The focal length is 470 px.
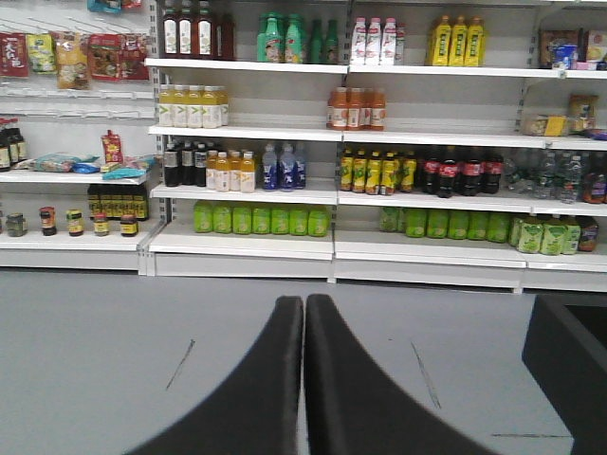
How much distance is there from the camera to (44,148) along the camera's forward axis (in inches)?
98.53

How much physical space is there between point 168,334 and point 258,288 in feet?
1.629

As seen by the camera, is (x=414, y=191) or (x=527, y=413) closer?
(x=527, y=413)

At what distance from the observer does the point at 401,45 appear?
2.132 metres

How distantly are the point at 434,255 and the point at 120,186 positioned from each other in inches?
63.34

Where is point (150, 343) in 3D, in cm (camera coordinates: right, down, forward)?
(-55.6, 49.0, 175.5)

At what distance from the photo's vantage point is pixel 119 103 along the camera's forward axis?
94.82 inches

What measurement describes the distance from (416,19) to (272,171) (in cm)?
97.3

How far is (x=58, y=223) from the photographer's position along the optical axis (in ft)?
8.078

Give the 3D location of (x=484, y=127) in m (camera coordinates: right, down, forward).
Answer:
(0.924, -0.425, 2.371)

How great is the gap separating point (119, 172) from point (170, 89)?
461mm

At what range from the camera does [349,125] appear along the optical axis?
2.199 m

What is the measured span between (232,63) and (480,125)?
126.2 centimetres

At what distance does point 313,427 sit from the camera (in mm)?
93

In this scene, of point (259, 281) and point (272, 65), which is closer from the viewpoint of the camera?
point (272, 65)

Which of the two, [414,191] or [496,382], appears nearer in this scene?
[496,382]

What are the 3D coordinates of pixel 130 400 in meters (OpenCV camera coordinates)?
(-0.523, 0.583, 1.462)

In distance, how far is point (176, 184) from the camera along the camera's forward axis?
2.303m

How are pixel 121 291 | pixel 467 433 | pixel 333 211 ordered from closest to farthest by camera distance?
pixel 467 433 < pixel 121 291 < pixel 333 211

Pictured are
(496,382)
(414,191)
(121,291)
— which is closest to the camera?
(496,382)

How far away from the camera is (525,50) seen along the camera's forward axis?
2.240 meters

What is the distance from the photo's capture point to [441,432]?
63 mm

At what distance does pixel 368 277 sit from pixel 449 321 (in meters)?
0.432
